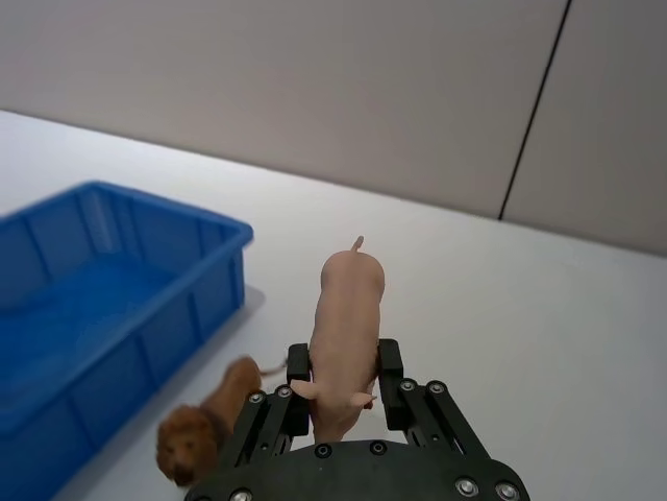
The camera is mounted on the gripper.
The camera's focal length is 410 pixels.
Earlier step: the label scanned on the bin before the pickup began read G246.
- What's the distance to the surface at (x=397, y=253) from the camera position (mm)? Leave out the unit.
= 435
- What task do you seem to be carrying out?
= I seem to be picking up toy animals, probably to put them in the blue bin.
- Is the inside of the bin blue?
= Yes, the inside of the bin is blue.
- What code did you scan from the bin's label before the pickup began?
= The code scanned from the bin's label was G246.
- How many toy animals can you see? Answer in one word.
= Two
